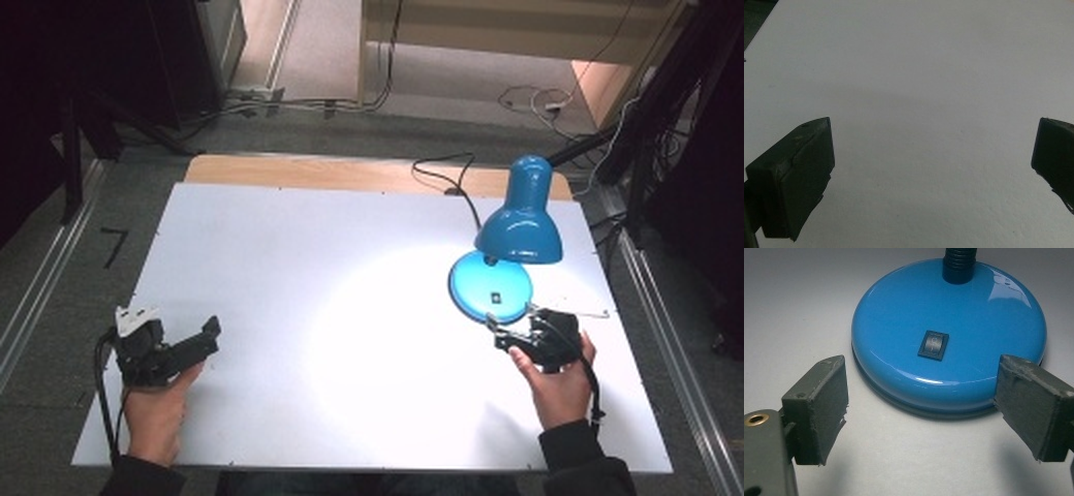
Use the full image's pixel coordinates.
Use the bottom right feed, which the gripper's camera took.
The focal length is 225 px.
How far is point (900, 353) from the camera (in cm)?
14.1
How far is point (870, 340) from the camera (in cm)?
14.9
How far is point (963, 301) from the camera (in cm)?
16.2
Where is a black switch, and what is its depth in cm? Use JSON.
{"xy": [933, 344], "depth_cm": 14.0}
